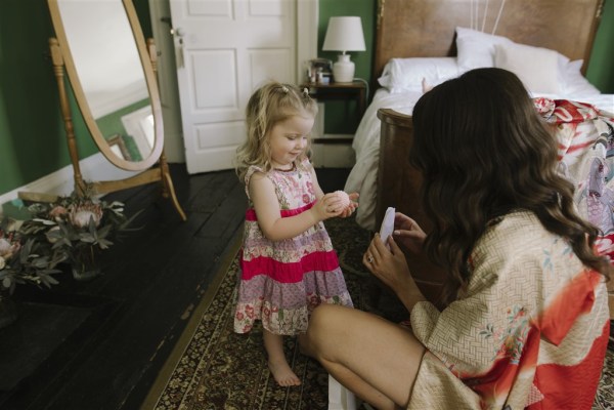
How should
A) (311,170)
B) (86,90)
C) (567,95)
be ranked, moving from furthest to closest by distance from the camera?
1. (567,95)
2. (86,90)
3. (311,170)

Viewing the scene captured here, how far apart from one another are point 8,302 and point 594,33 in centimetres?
434

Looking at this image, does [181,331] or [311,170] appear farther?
[181,331]

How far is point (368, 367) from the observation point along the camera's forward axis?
976 mm

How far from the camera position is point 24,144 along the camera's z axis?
2.44 meters

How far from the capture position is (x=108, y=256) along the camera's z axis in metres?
2.27

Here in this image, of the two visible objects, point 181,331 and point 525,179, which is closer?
point 525,179

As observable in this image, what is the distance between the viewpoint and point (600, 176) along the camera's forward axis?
138 centimetres

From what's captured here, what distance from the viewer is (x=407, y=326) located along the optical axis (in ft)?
3.61

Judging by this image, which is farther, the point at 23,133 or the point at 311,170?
the point at 23,133

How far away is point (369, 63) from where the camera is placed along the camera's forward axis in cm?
362

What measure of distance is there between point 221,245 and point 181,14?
74.4 inches

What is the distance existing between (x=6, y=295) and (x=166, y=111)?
2.30 meters

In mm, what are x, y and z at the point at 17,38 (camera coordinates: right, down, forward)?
(-1621, -932, 2363)

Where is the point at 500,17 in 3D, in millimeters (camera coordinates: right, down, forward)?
(1563, -1505, 3396)

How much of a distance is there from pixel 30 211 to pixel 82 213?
1.13 ft

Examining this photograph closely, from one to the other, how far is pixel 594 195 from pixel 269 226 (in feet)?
3.55

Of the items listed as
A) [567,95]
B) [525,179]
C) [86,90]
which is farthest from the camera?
[567,95]

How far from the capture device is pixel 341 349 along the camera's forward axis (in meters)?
1.01

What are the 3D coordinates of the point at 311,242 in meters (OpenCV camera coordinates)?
(0.01, 0.12, 1.37)

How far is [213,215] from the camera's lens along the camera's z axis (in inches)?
111

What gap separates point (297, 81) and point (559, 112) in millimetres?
2557

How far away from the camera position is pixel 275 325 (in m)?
1.37
